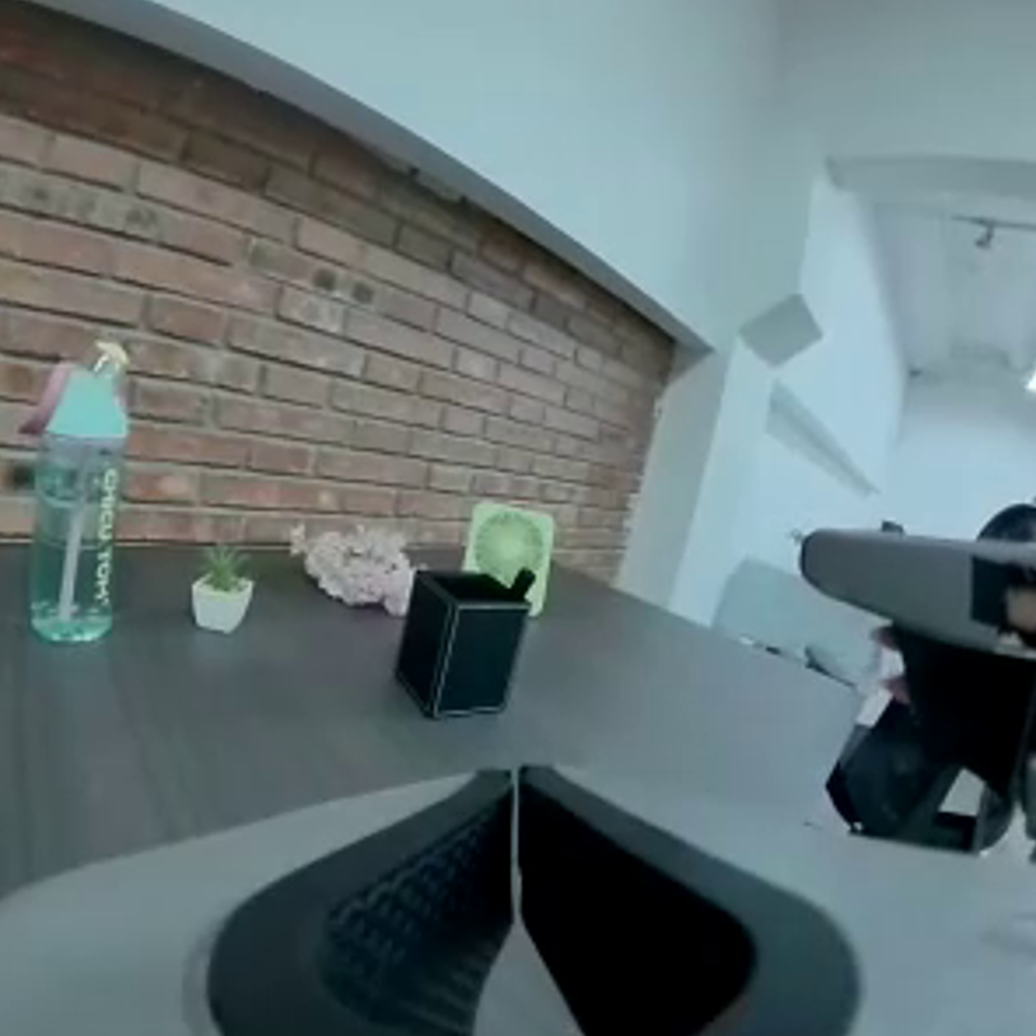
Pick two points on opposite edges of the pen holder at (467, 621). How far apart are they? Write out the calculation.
Actual span ≈ 14.0 cm
Opposite edges: (455, 711), (469, 572)
Span in pixels = √((469 − 455)² + (711 − 572)²) = 140 px
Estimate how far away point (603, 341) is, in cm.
133.9
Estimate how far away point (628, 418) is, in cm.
152.0
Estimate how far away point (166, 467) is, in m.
0.68
